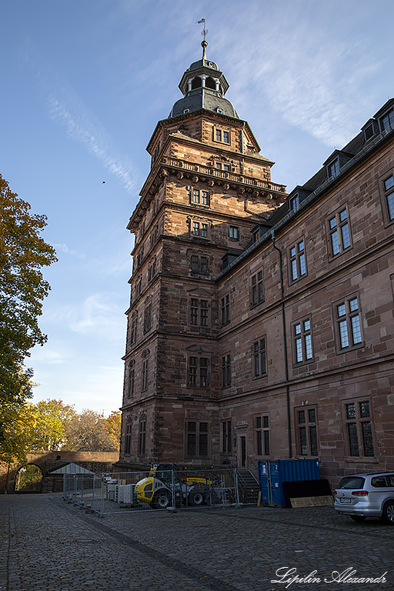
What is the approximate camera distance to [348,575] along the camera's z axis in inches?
273

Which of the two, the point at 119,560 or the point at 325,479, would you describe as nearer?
the point at 119,560

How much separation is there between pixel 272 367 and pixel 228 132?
23.4 metres

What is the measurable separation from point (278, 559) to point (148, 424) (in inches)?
836

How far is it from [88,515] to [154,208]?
79.3 ft

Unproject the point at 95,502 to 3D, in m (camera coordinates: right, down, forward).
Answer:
(-4.73, 9.70, 20.70)

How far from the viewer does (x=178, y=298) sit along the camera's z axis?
30531 millimetres

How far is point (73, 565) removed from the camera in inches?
326

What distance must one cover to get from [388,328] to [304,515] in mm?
6915

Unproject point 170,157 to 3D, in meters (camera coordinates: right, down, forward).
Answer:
(-2.00, -10.39, 33.31)

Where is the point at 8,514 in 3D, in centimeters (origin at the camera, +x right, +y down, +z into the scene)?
(-794, 920, 1861)

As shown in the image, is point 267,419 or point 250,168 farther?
point 250,168

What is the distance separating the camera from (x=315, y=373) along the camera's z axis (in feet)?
62.7

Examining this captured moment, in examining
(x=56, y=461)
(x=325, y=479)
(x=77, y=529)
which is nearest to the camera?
(x=77, y=529)

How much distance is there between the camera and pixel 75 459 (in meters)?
46.1

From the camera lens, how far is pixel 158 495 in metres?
18.5

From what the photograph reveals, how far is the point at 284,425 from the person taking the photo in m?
21.3

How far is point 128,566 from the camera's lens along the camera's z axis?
8.09 m

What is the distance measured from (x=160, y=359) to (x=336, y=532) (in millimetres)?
18967

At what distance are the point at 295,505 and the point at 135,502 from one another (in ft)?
23.6

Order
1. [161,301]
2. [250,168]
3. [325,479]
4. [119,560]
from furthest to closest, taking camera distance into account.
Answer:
[250,168], [161,301], [325,479], [119,560]

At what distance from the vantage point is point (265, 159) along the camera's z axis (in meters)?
38.2

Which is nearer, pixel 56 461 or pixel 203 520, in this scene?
pixel 203 520
